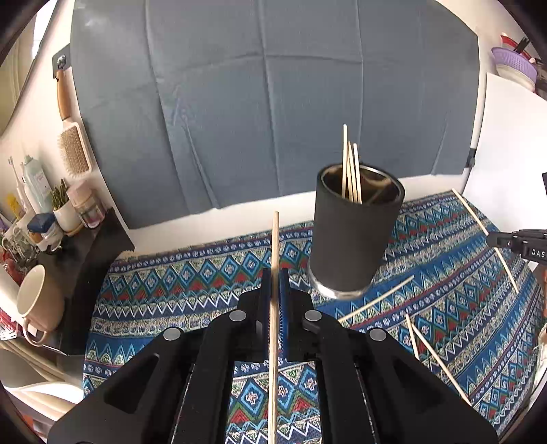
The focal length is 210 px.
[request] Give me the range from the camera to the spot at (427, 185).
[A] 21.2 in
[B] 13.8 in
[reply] [A]
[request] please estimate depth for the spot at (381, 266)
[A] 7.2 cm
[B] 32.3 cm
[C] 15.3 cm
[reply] [B]
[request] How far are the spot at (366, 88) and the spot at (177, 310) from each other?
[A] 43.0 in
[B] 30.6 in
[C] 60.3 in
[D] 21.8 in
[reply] [D]
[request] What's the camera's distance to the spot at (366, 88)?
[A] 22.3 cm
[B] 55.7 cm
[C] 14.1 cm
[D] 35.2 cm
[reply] [D]
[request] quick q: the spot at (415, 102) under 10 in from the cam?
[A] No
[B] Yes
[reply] [A]
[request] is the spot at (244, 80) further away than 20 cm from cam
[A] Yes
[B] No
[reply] [A]
